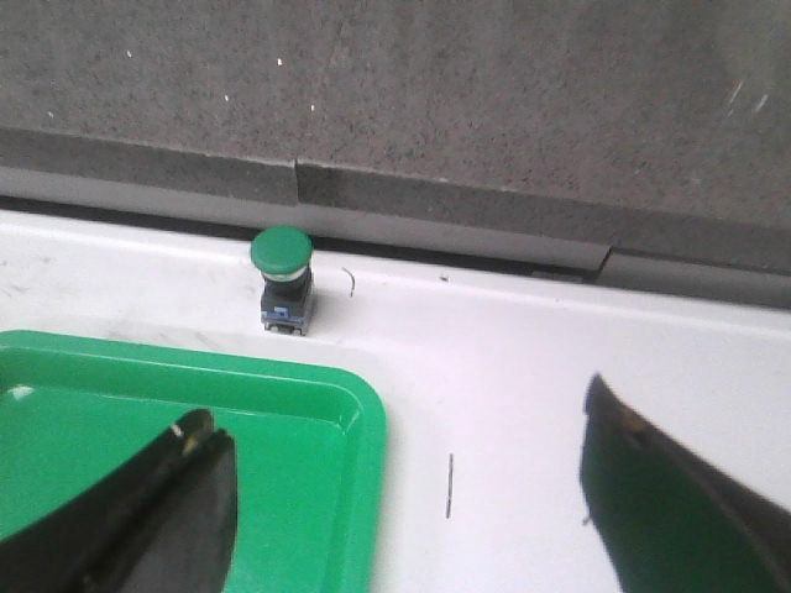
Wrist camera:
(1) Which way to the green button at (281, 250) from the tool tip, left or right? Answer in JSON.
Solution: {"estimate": "left"}
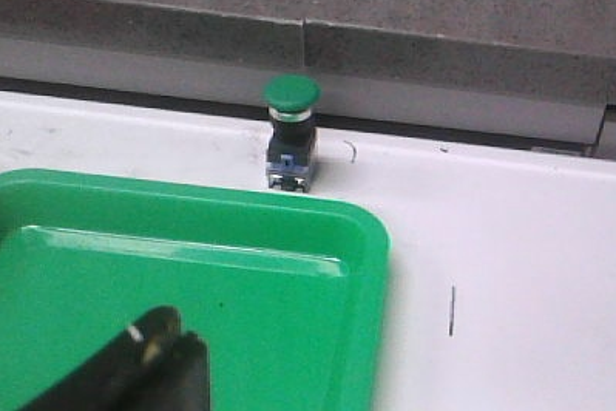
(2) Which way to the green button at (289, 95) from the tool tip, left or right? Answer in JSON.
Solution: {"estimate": "left"}
